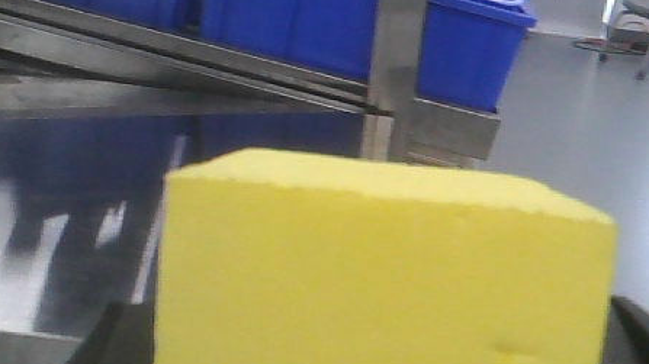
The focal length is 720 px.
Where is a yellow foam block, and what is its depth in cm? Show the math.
Location: (376, 338)
Edges: (154, 334), (602, 353)
Size in pixels = sqrt((602 - 154)^2 + (353 - 334)^2) = 448 px
True size ≈ 5.2 cm
Depth = focal length * true size / size in pixels = 720 * 5.2 / 448 = 8.4 cm
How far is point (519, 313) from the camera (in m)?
0.08
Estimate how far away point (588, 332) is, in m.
0.08
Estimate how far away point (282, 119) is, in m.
0.94
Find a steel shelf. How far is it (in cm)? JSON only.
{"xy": [19, 192], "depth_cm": 66.3}
